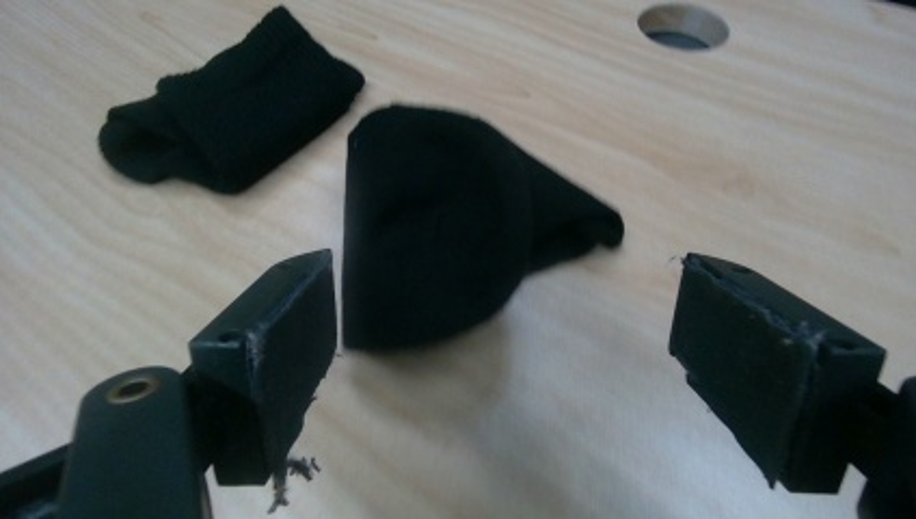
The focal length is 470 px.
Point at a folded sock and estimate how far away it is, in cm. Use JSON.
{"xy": [234, 115], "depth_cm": 19.8}
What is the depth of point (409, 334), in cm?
15.1
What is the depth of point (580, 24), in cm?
27.0
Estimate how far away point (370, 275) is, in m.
0.152
